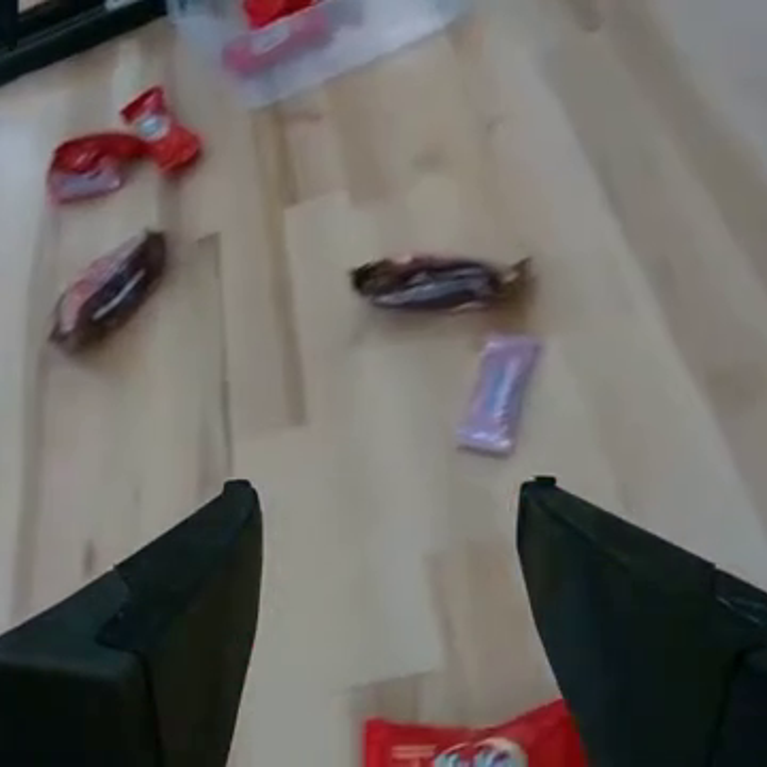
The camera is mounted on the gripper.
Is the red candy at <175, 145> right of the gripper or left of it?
left

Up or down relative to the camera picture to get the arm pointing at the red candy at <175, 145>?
up

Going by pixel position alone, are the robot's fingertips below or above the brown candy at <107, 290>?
below

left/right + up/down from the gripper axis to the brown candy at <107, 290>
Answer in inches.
5.7 inches left, 1.2 inches down

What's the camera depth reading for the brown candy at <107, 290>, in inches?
approx. 16.4 inches

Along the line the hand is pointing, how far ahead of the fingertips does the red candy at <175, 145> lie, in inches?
approx. 16.2 inches

